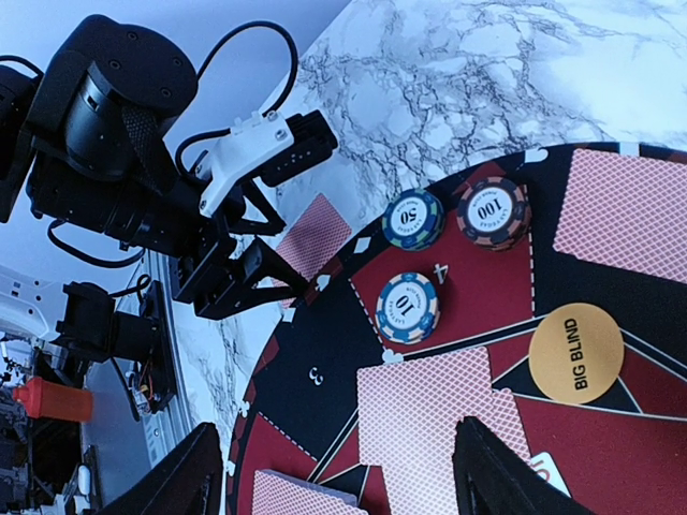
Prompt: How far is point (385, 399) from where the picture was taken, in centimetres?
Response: about 21.3 centimetres

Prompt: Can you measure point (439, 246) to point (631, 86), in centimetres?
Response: about 16.5 centimetres

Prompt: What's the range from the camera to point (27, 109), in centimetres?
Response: about 14.6 centimetres

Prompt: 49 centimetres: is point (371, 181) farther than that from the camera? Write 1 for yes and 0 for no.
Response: 0

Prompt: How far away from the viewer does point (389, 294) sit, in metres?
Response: about 0.221 metres

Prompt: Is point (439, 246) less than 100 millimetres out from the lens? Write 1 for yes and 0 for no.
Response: 0

